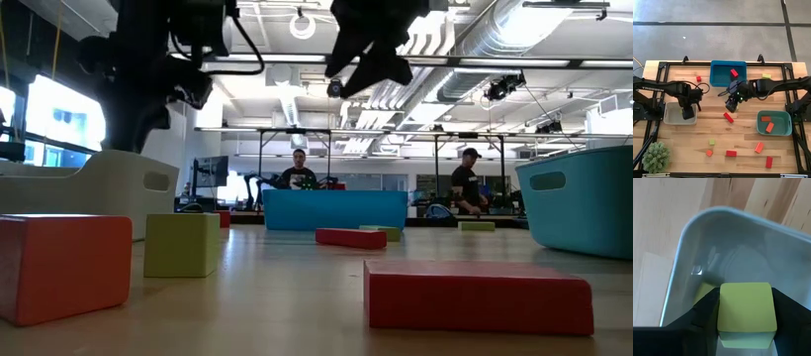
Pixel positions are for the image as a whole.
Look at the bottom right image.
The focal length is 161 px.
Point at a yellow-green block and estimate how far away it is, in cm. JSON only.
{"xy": [746, 307], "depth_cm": 8.5}
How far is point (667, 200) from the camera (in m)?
0.148
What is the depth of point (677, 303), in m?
0.175
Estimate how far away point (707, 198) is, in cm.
14.8
